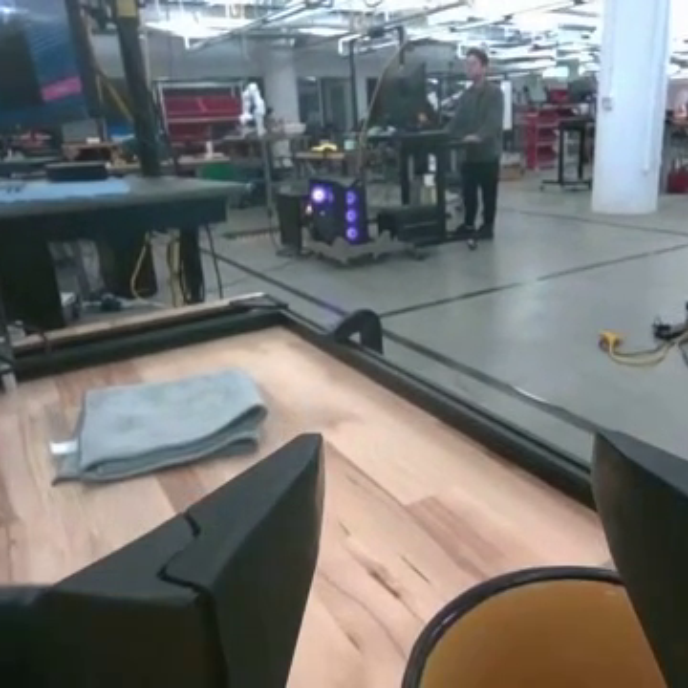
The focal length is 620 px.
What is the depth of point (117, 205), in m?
1.042
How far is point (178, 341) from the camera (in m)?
0.749
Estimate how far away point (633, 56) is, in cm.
501.9
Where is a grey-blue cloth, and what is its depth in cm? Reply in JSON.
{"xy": [153, 427], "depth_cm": 51.2}
